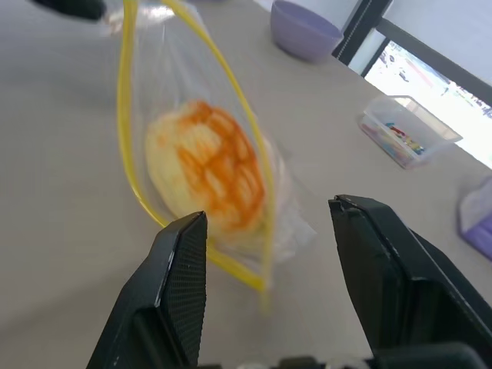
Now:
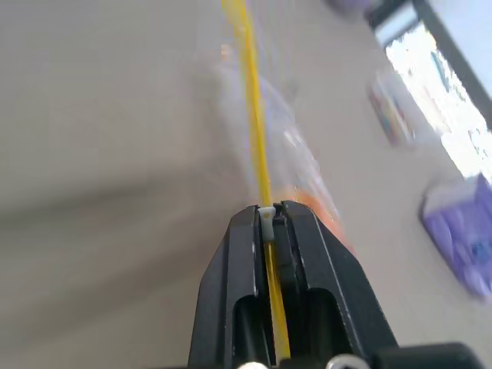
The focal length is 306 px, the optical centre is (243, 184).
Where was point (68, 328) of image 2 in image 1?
out of view
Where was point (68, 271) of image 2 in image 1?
out of view
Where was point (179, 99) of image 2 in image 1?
hidden
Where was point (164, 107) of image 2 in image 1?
hidden
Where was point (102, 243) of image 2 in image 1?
out of view
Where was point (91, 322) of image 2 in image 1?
out of view
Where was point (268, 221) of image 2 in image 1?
on the gripper
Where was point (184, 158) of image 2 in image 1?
hidden
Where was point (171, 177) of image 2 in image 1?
hidden
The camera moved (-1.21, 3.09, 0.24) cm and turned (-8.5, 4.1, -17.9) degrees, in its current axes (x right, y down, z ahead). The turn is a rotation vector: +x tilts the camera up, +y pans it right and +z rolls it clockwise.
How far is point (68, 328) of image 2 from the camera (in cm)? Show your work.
Match in image 1: out of view, so can't triangulate
Depth ≈ 10.1 cm
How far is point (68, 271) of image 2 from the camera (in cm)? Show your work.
Match in image 1: out of view, so can't triangulate
Depth ≈ 10.8 cm
